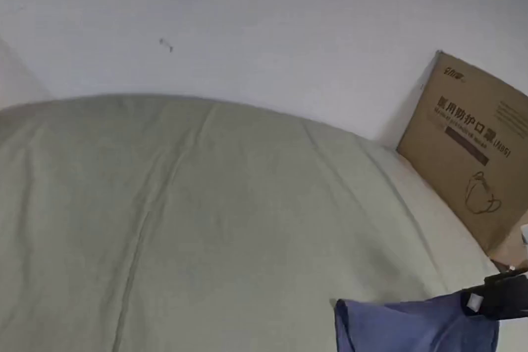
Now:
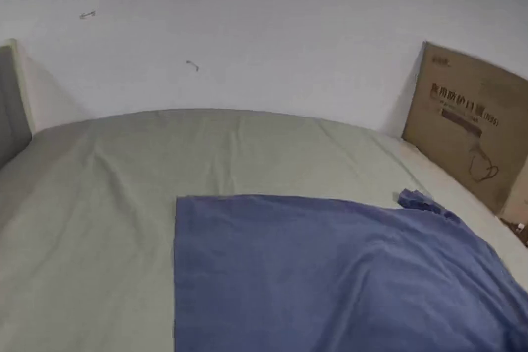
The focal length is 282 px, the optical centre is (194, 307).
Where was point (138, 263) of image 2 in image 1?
[18, 320]
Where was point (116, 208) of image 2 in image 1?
[19, 230]
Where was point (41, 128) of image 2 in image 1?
out of view
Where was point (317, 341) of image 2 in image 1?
out of view
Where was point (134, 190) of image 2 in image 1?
[48, 204]
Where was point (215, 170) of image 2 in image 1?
[153, 180]
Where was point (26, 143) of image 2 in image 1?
out of view
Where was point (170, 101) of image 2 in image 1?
[137, 85]
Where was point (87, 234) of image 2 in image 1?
out of view
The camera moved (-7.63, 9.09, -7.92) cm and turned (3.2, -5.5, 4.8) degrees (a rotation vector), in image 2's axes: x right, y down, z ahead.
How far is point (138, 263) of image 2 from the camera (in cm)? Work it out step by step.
Match in image 1: (18, 320)
Lens distortion: too large to triangulate
Estimated depth: about 32.7 cm
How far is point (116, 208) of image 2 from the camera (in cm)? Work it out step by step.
Match in image 1: (19, 230)
Lens distortion: too large to triangulate
Estimated depth: about 40.6 cm
